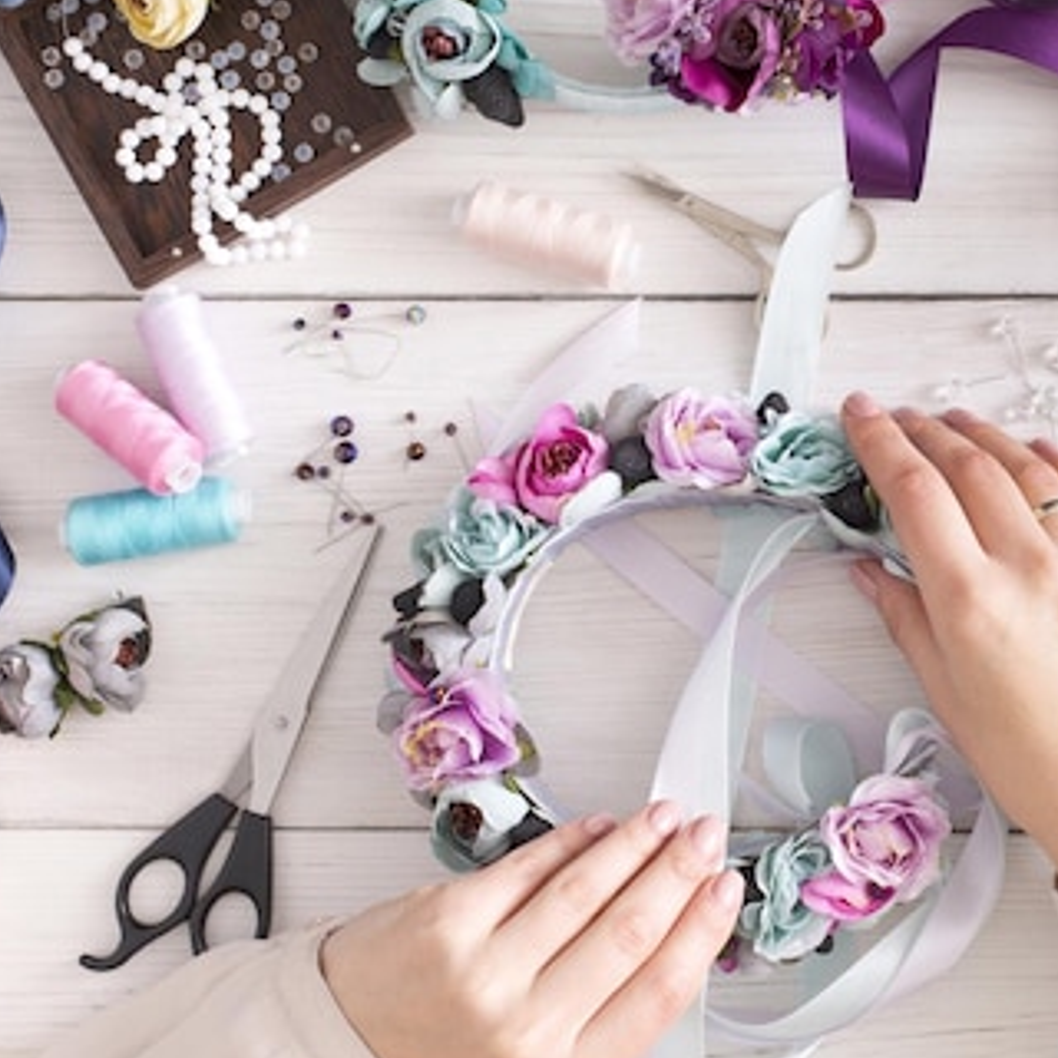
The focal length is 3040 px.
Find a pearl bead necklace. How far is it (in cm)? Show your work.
Position in the image: (209, 150)
Edge pixels: (77, 38), (295, 256)
Size in pixels = √((295 - 77)² + (256 - 38)²) = 308 px
Actual size ≈ 10.9 cm
Depth = focal length × actual size / size in pixels = 3040 × 10.9 / 308 = 107.6 cm
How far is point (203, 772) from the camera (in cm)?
107.6
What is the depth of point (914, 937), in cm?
104.2
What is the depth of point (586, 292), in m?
1.075
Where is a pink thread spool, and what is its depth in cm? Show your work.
Position in the image: (547, 236)
Edge pixels: (457, 206), (636, 262)
Size in pixels = √((636 - 457)² + (262 - 206)²) = 188 px
Actual size ≈ 6.5 cm
Depth = focal length × actual size / size in pixels = 3040 × 6.5 / 188 = 105.1 cm
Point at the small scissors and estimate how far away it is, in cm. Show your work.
Position in the image: (239, 795)
Edge pixels: (107, 970), (375, 527)
Size in pixels = √((375 - 107)² + (970 - 527)²) = 518 px
Actual size ≈ 18.2 cm
Depth = focal length × actual size / size in pixels = 3040 × 18.2 / 518 = 106.8 cm
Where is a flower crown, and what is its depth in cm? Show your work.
Position in the image: (510, 547)
Edge pixels: (471, 474), (914, 897)
Size in pixels = √((914 - 471)² + (897 - 474)²) = 613 px
Actual size ≈ 20.7 cm
Depth = focal length × actual size / size in pixels = 3040 × 20.7 / 613 = 102.7 cm
